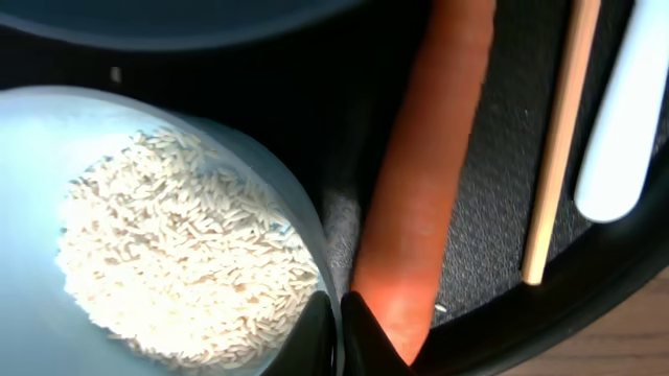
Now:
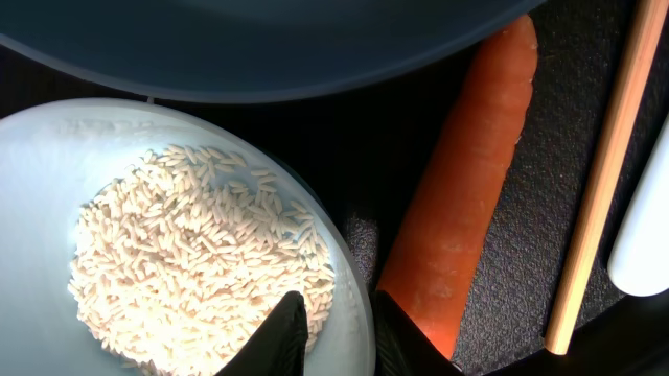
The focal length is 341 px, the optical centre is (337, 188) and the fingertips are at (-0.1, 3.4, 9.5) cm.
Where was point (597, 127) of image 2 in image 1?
[556, 59]
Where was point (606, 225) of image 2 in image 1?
[571, 153]
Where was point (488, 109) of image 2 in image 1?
[453, 46]
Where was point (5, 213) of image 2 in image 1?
out of view
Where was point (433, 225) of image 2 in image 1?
[409, 168]
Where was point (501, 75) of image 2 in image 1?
[463, 12]
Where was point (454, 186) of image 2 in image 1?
[422, 126]
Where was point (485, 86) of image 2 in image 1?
[449, 23]
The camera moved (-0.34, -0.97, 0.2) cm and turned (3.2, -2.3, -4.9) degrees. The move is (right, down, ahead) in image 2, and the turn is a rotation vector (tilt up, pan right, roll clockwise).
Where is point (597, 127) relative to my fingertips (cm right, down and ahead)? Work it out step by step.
Same point in image 1: (556, 59)
Lens distortion: small
With the camera's turn undone = (556, 59) rotated by (-3.2, 2.3, 4.9) degrees = (581, 97)
Disparity in y = 97 - 127 = -30 px
Pixels from centre = 97 - 188 = -91 px
Depth = (focal length × move down - pixels from centre × move ahead) / disparity = (341 × (-0.97) - (-91) × 0.2) / (-30) = (-330.77 - (-18.2)) / (-30) = -312.57 / (-30) = 10.4 cm
Right of the camera = (x - centre x) × depth / focal length = (597 - 337) × 10.4 / 341 = 7.9 cm
Down from the camera = (y - centre y) × depth / focal length = (127 - 188) × 10.4 / 341 = -1.9 cm
Offset = (right, down, depth) - fingertips = (7.9, -1.9, 10.4) - (-0.1, 3.4, 9.5) = (8.0, -5.3, 0.9) cm
If I closed now, would that point be between the fingertips? no
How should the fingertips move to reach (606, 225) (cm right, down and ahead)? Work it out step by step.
Same point in image 1: (571, 153)
Lens distortion: small
With the camera's turn undone = (571, 153) rotated by (-3.2, 2.3, 4.9) degrees = (592, 193)
Disparity in y = 193 - 225 = -32 px
Pixels from centre = 193 - 188 = 5 px
Depth = (focal length × move down - pixels from centre × move ahead) / disparity = (341 × (-0.97) - 5 × 0.2) / (-32) = (-330.77 - 1) / (-32) = -331.77 / (-32) = 10.4 cm
Right of the camera = (x - centre x) × depth / focal length = (606 - 337) × 10.4 / 341 = 8.2 cm
Down from the camera = (y - centre y) × depth / focal length = (225 - 188) × 10.4 / 341 = 1.1 cm
Offset = (right, down, depth) - fingertips = (8.2, 1.1, 10.4) - (-0.1, 3.4, 9.5) = (8.3, -2.3, 0.9) cm
If I closed now, would that point be between the fingertips? no
